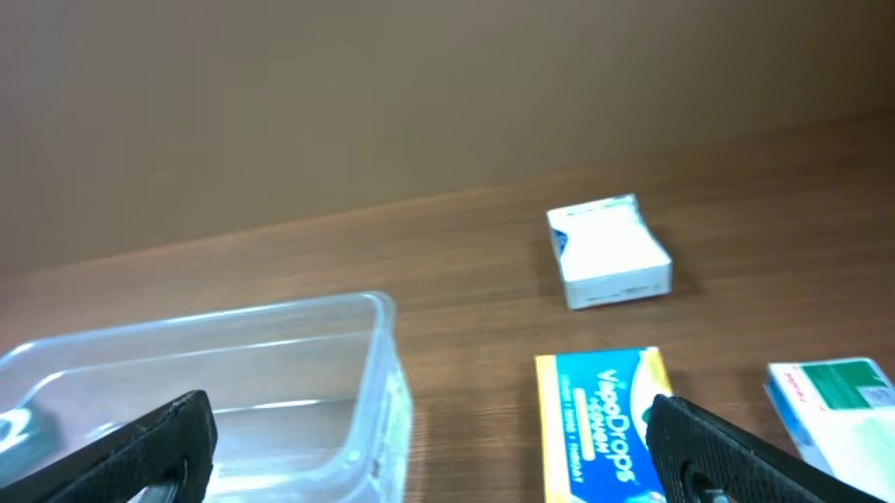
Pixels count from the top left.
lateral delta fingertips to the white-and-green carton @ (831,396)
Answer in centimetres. right: 22
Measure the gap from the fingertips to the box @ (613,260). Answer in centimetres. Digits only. 31
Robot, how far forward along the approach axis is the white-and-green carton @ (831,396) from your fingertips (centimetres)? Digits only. 12
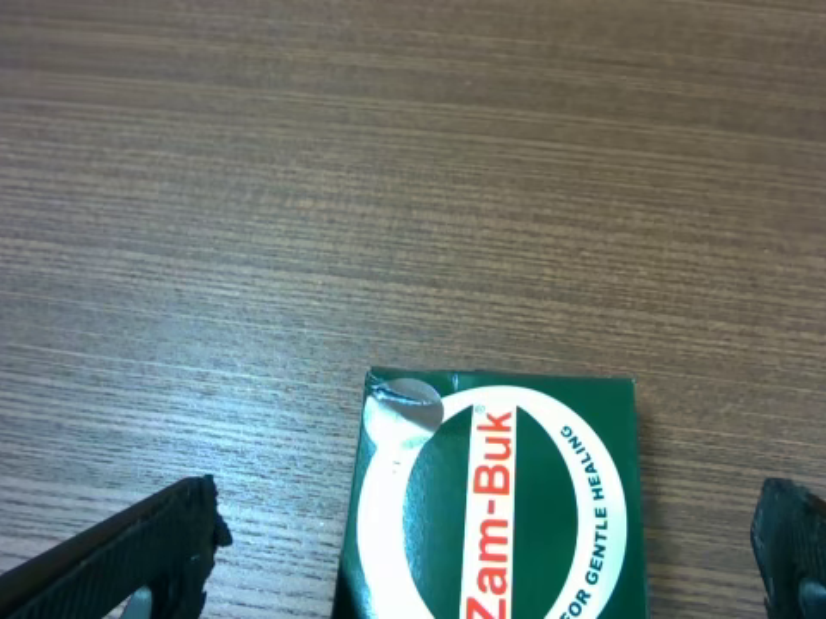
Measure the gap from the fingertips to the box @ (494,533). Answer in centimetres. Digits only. 2
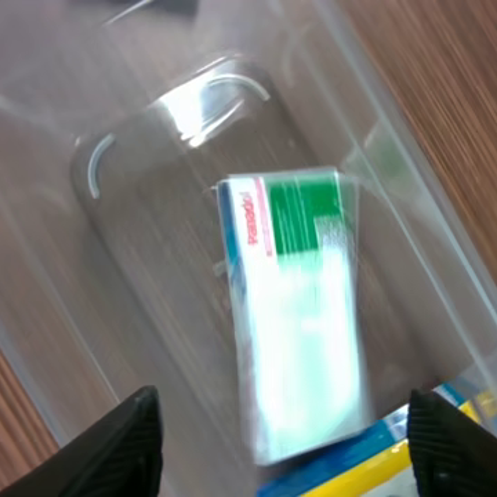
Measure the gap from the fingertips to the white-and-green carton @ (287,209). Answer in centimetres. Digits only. 12
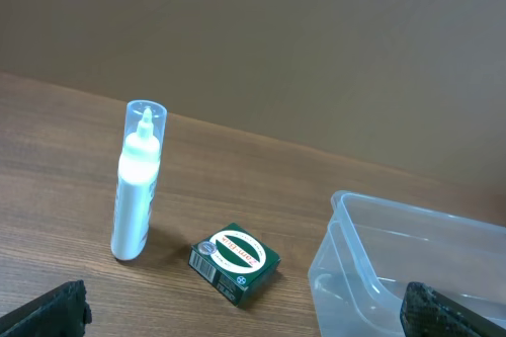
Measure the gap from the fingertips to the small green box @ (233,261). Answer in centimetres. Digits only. 21
